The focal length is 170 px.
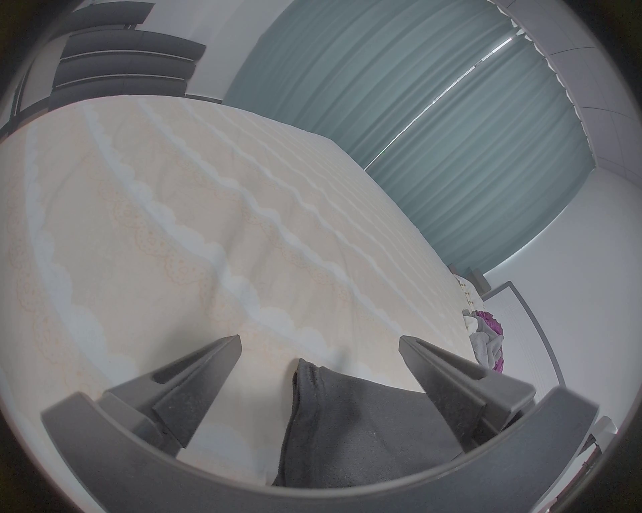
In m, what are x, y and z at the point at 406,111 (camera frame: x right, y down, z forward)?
(0.670, -1.136, 1.017)

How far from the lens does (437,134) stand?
1.027 metres

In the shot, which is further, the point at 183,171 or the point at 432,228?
the point at 432,228

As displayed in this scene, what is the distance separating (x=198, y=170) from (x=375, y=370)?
0.801ft

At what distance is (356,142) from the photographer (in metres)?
1.259

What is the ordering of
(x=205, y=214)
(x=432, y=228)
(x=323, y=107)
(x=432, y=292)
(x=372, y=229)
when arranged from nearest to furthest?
(x=205, y=214)
(x=372, y=229)
(x=432, y=292)
(x=323, y=107)
(x=432, y=228)

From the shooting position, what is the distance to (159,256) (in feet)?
0.249

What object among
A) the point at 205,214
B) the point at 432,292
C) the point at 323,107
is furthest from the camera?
the point at 323,107

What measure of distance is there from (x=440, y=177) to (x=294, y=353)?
1.671 metres

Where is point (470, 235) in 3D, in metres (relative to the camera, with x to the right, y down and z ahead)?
(1.466, -0.206, 1.359)

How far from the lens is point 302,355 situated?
10.1 centimetres

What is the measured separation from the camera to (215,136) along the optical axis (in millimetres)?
182

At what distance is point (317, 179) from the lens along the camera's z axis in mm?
312

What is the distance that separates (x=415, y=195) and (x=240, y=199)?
157.8 cm

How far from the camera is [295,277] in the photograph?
0.449 feet

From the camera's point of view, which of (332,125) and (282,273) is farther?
(332,125)

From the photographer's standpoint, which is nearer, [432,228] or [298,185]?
[298,185]

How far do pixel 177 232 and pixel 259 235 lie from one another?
62 mm

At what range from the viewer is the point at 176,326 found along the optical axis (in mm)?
65

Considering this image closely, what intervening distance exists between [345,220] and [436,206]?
1501mm

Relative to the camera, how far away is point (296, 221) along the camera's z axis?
0.605 feet

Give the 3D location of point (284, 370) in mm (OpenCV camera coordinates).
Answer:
(-21, 65, 88)

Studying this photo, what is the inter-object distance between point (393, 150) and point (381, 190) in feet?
1.744
